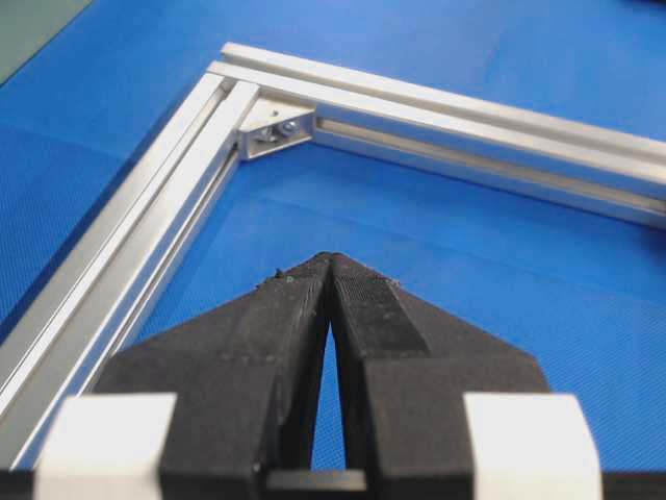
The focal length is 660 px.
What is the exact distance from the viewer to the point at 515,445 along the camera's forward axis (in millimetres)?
64

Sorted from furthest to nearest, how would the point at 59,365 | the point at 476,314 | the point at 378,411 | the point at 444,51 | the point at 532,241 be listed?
the point at 444,51 → the point at 532,241 → the point at 476,314 → the point at 59,365 → the point at 378,411

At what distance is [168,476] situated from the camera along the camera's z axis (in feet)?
0.20

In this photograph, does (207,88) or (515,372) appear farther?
(207,88)

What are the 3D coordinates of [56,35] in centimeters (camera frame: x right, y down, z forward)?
(-15.2, -12.1, 38.0)

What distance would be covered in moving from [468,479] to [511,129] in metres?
0.28

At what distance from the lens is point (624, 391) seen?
0.26m

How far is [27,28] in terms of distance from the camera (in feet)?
1.25

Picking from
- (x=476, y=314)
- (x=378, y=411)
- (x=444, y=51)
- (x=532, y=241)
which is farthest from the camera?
(x=444, y=51)

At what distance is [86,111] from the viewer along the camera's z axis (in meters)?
0.34

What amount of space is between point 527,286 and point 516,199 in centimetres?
5.3

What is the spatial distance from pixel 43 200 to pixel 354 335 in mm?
245

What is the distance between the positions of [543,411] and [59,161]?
29.2cm

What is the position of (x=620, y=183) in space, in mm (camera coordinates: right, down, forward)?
(137, -28, 303)

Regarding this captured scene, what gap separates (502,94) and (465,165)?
0.08 m

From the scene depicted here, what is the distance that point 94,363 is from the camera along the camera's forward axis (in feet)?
0.74

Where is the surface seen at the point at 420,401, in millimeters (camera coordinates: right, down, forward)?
(10, 16, 69)

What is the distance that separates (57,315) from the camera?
22.7 centimetres

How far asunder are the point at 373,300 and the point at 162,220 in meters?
0.17

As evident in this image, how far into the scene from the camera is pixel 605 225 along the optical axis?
31.2cm

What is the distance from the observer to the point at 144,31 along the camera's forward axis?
387 millimetres

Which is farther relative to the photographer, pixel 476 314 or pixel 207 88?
pixel 207 88

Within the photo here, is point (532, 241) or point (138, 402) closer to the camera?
point (138, 402)
